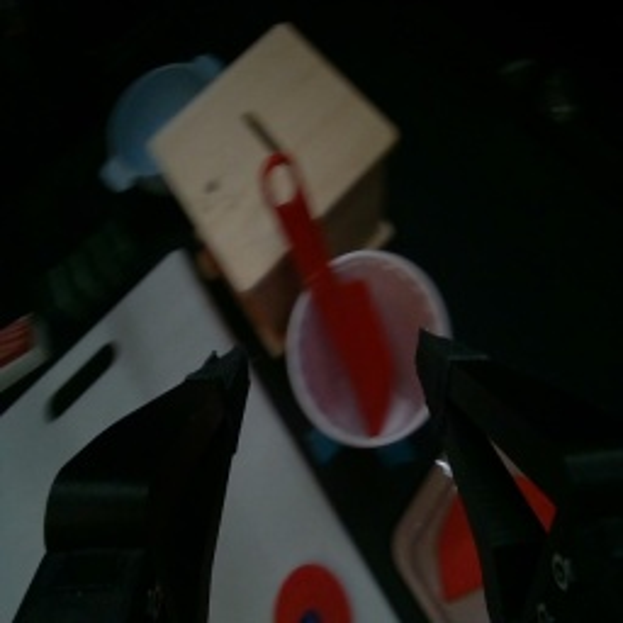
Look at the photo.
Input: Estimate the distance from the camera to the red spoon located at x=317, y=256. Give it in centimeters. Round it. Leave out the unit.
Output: 27
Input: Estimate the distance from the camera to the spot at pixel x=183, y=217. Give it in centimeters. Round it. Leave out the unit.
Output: 44
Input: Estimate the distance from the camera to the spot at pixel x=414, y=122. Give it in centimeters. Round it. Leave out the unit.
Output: 43
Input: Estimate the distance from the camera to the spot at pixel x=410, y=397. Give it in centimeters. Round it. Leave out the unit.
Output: 32
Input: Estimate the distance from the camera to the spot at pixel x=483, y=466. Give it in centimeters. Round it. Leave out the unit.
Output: 11
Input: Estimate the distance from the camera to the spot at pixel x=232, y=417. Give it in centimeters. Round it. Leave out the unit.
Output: 13
